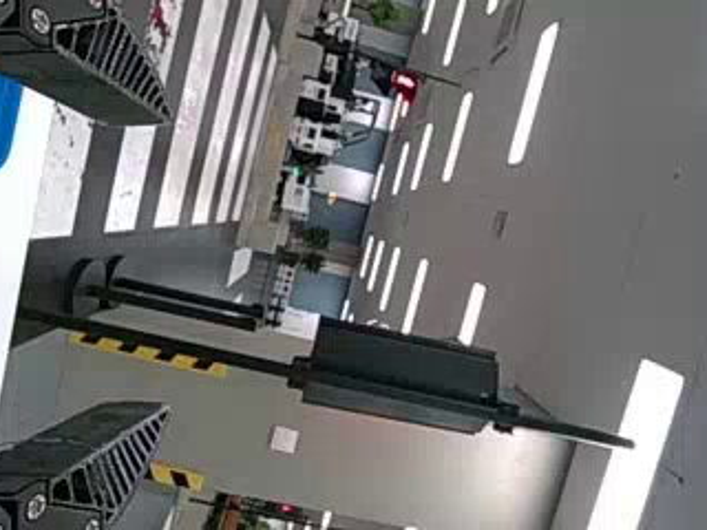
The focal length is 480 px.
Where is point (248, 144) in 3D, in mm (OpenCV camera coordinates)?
(-1183, -1358, 5362)

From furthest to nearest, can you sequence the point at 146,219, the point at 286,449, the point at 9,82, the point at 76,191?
the point at 146,219 > the point at 286,449 > the point at 76,191 > the point at 9,82

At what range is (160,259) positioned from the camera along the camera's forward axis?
3.285m

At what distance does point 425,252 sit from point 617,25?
152.66 inches

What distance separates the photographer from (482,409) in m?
1.666

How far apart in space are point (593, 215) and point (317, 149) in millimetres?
6051

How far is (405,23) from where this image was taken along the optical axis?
9557 millimetres

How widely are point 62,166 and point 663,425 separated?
8.618ft

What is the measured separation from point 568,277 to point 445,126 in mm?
4590

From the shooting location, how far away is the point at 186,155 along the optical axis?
3.304 m

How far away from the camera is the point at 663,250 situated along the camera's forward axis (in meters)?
2.215

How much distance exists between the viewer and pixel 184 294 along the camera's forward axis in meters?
2.560

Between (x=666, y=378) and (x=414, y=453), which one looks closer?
(x=666, y=378)

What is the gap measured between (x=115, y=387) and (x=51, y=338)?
0.375 meters

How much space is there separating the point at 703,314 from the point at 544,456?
41.70 inches

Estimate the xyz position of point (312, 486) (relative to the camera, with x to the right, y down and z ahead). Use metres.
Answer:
(-0.205, 1.109, 2.381)

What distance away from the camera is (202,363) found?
7.487 ft

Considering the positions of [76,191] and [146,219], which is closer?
[76,191]

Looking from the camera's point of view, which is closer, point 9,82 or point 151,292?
point 9,82

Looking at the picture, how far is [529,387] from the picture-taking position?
10.198 ft

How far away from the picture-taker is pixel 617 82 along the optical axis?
289.0cm

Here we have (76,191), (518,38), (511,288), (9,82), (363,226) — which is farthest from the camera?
(363,226)

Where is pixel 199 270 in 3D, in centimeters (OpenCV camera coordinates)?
(-145.9, 5.2, 452.4)
